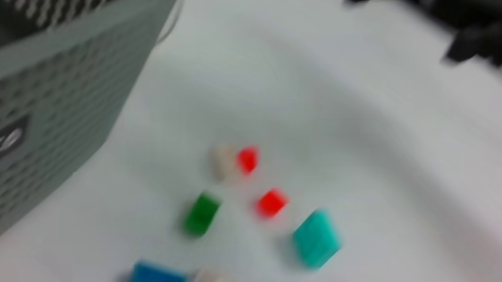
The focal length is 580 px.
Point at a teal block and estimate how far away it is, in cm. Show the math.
Pixel: (315, 238)
Edge pixels: (298, 258), (332, 224)
Span in pixels = sqrt((332 - 298)^2 + (258 - 224)^2) = 48 px
Physical span ≈ 3.6 cm
Distance = focal length * physical span / span in pixels = 580 * 3.6 / 48 = 43.5 cm
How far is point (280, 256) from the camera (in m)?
0.414
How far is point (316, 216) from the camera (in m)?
0.414
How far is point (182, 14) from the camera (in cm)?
59.1
